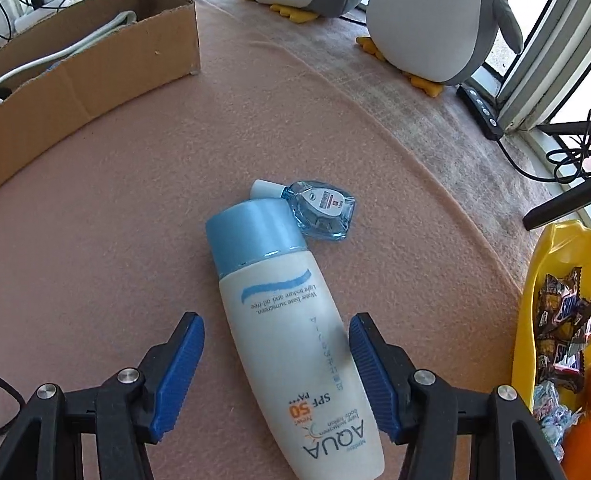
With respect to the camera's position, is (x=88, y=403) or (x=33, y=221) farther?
(x=33, y=221)

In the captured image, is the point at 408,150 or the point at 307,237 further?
the point at 408,150

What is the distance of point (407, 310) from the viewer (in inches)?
5.89

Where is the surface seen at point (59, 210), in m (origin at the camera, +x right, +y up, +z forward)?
(-0.150, 0.020, 0.146)

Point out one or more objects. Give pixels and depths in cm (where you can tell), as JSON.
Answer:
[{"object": "cardboard box", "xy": [82, 67], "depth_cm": 13.1}, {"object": "desk", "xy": [106, 245], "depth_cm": 14.2}, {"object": "sunscreen bottle", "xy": [298, 341], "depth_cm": 11.1}, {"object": "small clear eye-drop bottle", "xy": [320, 208]}]

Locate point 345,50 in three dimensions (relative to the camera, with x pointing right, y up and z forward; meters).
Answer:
(0.053, 0.190, 0.253)

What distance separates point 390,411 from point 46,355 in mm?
168

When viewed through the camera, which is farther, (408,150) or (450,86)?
(450,86)

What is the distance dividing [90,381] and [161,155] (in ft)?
0.462

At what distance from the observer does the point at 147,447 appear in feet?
0.341

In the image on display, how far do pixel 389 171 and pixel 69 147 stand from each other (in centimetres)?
23.1

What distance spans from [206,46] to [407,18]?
0.186m

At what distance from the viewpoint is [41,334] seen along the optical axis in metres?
0.115

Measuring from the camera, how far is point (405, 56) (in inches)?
8.77

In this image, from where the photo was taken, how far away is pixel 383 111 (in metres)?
0.216

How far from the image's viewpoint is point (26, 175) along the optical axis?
0.499 ft

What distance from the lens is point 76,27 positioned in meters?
0.193

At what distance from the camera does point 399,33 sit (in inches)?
8.32
